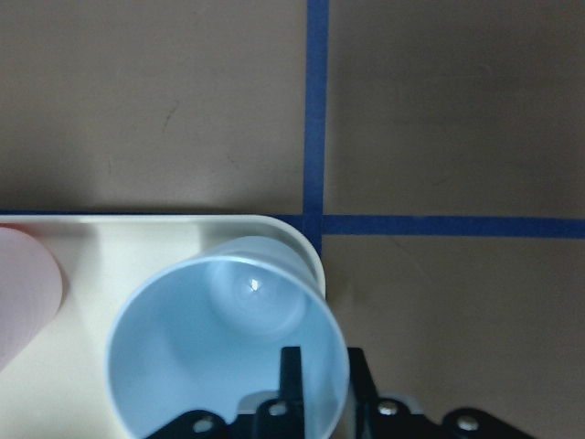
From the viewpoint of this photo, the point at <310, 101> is 20 centimeters away.
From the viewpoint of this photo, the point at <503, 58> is 20 centimeters away.
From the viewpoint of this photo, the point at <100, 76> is 20 centimeters away.
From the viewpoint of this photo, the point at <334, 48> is 20 centimeters away.
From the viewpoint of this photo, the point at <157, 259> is 21 centimeters away.
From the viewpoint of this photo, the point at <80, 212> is 21 centimeters away.
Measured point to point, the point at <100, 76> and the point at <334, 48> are 11 centimeters apart.
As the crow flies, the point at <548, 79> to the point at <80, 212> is 23 centimeters.
